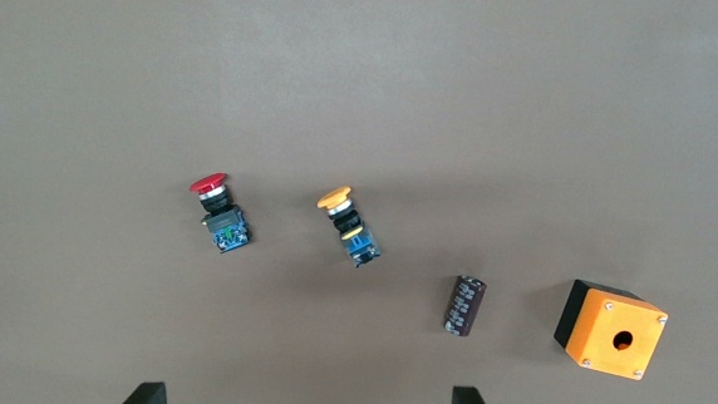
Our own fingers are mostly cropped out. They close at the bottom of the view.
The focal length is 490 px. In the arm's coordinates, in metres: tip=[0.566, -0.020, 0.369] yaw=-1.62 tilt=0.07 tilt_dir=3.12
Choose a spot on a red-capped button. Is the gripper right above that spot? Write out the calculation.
Red-capped button: pixel (210, 182)
Going straight down, the gripper lands at: (331, 217)
Offset right in the image ≈ -0.121 m
Offset up in the image ≈ 0.037 m
Image right, in the arm's axes = (cos(yaw), sin(yaw)) = (cos(-1.62), sin(-1.62)) = (-0.049, -0.999)
Image up, in the arm's axes = (-sin(yaw), cos(yaw)) = (0.999, -0.049)
Move = offset right · image right + offset up · image up = -0.121 · (-0.049, -0.999) + 0.037 · (0.999, -0.049) = (0.043, 0.119) m
New position = tip + move = (0.566, -0.020) + (0.043, 0.119) = (0.609, 0.099) m
Distance to move = √(0.043² + 0.119²) = 0.127 m
Lined up (within 0.02 m)? 0.127 ≥ 0.02, so no
